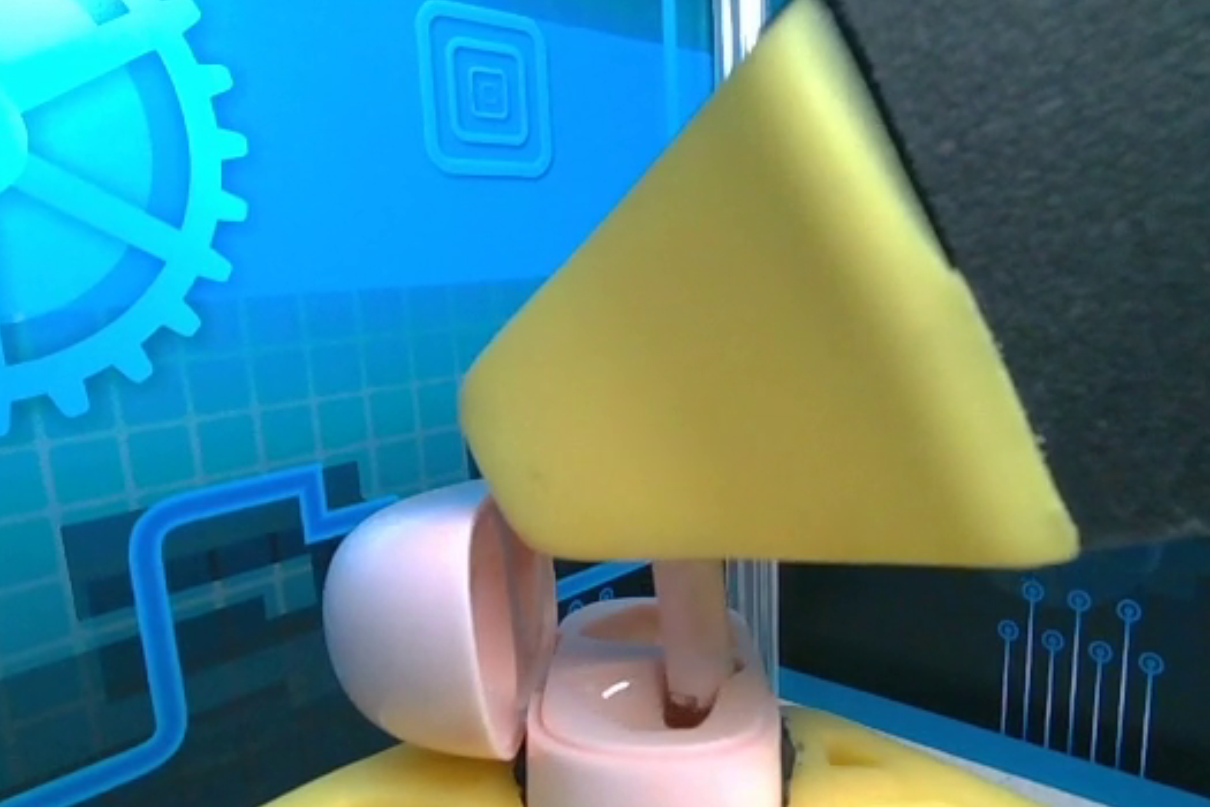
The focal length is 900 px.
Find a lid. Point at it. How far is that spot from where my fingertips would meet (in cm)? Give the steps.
Where the fingertips would meet: at (657, 762), depth ≈ 9.3 cm
Lid: at (439, 600), depth ≈ 7.0 cm
Ahead = object depth - fingertip depth = 7.0 - 9.3 = -2.3 cm
Right of the fingertips ≈ -1.7 cm
Down from the fingertips ≈ -2.1 cm
Distance = √(ahead² + right² + down²) = √((-2.3)² + (-1.7)² + (-2.1)²) = 3.5 cm
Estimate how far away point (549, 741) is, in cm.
7.0
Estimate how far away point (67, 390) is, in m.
0.46
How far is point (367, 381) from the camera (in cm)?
59.2
